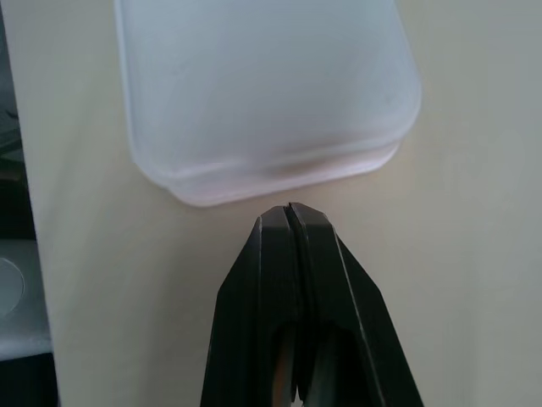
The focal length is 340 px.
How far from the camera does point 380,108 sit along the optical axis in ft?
0.332

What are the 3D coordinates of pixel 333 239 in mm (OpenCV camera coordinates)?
(14, 8, 69)

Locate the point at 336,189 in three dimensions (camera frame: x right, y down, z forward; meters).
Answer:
(0.024, -0.005, 0.115)

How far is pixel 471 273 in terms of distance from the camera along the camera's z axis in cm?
11.0

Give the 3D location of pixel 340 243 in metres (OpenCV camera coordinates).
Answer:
(0.015, 0.009, 0.070)

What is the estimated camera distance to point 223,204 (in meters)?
0.114

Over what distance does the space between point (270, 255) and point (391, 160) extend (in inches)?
2.80

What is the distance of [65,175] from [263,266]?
0.332 ft

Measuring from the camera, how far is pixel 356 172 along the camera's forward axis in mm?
116

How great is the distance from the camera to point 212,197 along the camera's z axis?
0.111 meters

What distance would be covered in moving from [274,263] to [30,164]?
0.114m

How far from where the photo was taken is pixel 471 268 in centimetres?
11.0

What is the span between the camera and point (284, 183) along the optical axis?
0.111 meters

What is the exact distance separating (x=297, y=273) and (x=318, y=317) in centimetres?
1.0

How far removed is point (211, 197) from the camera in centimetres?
11.1

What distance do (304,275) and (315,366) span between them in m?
0.016

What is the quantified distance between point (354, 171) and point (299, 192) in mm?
21

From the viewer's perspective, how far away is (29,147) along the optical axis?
0.421 feet
